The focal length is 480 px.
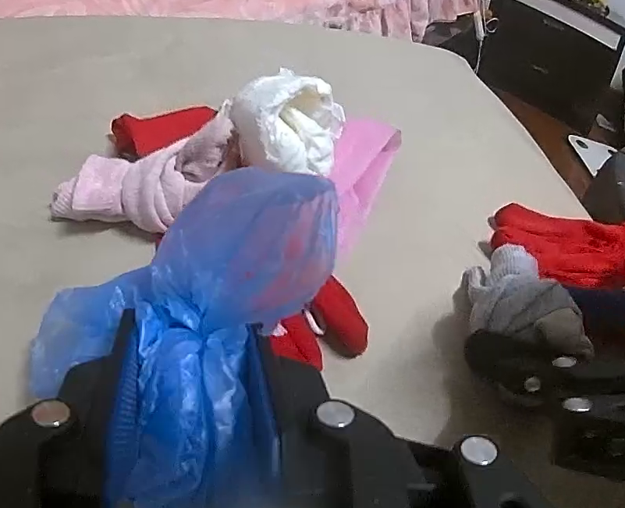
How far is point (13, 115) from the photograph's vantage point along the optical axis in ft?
0.836

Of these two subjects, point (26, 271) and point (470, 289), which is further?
point (470, 289)

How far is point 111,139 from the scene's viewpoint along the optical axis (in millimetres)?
254

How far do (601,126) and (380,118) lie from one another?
76.75 inches

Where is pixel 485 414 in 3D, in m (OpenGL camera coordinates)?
(0.072, -0.064, -0.177)

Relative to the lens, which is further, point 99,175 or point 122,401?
point 99,175

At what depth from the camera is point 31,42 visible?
0.336 metres

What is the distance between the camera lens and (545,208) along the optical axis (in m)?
0.292

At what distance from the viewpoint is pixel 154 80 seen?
31.3 centimetres

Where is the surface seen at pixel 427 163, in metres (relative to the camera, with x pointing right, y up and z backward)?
(0.075, 0.055, -0.298)

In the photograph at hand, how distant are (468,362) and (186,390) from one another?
126mm

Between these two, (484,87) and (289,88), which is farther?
(484,87)

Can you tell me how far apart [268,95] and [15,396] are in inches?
5.80

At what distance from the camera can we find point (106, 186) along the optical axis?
19.2 cm

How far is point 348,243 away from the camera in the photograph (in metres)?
0.227

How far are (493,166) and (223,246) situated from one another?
0.889 feet

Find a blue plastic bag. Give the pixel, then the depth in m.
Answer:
(229, 275), 0.094 m

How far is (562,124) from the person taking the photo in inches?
65.82
